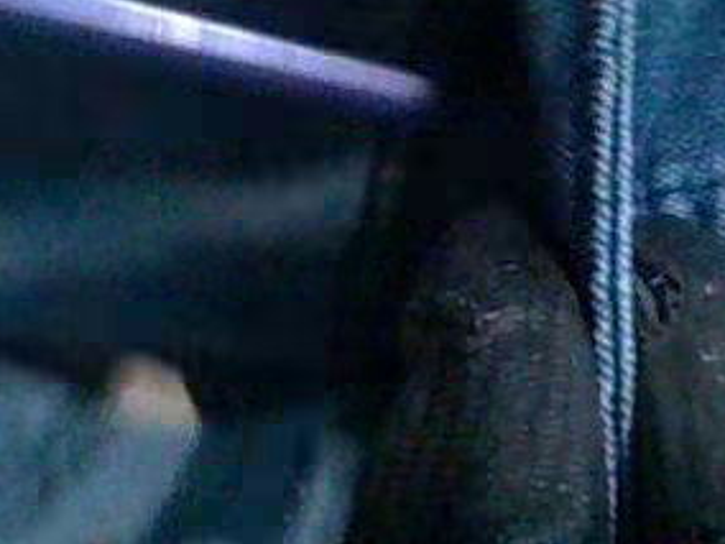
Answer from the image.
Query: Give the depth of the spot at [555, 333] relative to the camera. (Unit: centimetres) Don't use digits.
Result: Seven centimetres.
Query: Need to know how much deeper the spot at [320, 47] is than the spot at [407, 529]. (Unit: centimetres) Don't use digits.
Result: Seven centimetres.
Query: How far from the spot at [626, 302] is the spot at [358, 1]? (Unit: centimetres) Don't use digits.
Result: Seven centimetres.
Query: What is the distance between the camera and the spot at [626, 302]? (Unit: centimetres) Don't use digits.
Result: Seven centimetres.
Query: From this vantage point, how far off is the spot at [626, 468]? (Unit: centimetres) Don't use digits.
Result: Seven centimetres.
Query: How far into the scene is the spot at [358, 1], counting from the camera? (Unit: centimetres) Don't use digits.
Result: Thirteen centimetres.
